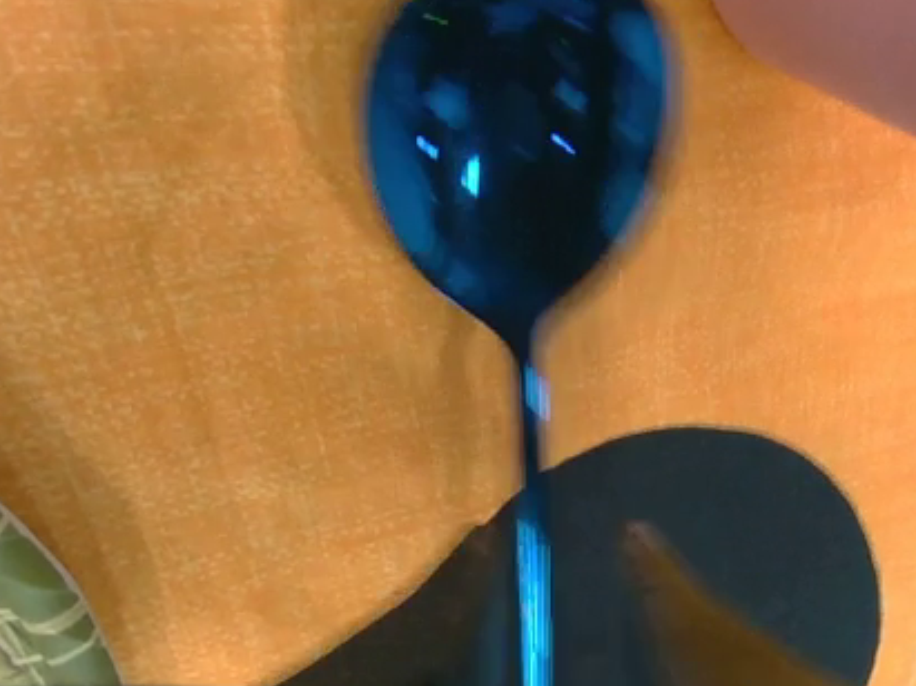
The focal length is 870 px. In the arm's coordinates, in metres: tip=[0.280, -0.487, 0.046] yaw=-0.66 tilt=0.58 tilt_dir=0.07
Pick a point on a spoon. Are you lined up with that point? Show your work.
Spoon: pixel (520, 67)
Spot straight below the gripper: (500, 476)
Gap right in the image ≈ -0.002 m
Gap up in the image ≈ 0.076 m
Image right, in the arm's axes = (cos(yaw), sin(yaw)) = (cos(-0.66), sin(-0.66)) = (0.790, -0.613)
Image up, in the arm's axes = (-sin(yaw), cos(yaw)) = (0.613, 0.790)
Move = gap right × image right + gap up × image up = -0.002 × (0.790, -0.613) + 0.076 × (0.613, 0.790) = (0.045, 0.061) m
Target = tip + move = (0.280, -0.487) + (0.045, 0.061) = (0.325, -0.426) m
Distance to move = √(0.045² + 0.061²) = 0.076 m
Lined up (within 0.02 m)? 0.076 ≥ 0.02, so no
